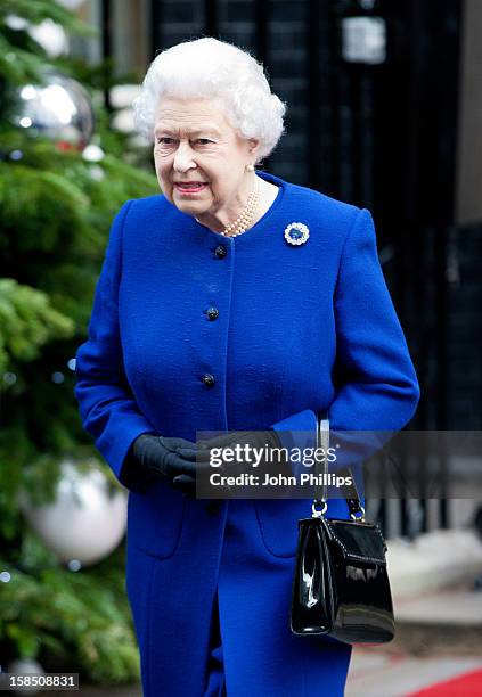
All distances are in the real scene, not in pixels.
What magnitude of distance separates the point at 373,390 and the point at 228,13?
37.8 feet

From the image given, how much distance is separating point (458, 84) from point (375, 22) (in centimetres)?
317

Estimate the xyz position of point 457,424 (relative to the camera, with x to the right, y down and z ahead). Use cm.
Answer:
(148, 52, 2050)

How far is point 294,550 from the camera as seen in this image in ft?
18.7

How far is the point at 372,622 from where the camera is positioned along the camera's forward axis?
546 centimetres

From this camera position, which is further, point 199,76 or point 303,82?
point 303,82

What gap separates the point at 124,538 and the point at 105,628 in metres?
1.33

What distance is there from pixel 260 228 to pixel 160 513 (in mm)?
589

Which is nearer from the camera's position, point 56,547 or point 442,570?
point 56,547

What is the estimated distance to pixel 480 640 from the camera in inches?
464

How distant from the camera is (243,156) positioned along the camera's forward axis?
5.62 meters

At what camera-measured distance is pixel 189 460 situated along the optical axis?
5.40 m

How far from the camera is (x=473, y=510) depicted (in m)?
16.2

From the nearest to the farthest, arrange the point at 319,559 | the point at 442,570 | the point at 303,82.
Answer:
the point at 319,559
the point at 442,570
the point at 303,82

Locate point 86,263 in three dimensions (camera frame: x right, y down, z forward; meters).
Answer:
(-0.51, -0.28, 9.90)

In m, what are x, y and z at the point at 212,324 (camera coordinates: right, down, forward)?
(-0.05, -0.05, 5.70)

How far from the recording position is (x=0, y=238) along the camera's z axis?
30.4ft

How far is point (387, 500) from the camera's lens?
50.2 feet

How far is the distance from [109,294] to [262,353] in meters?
0.49

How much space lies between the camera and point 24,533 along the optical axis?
9.41 meters

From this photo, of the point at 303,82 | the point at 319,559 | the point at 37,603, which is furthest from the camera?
the point at 303,82

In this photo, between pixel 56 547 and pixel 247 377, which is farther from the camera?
pixel 56 547

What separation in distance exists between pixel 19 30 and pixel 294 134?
7558 millimetres
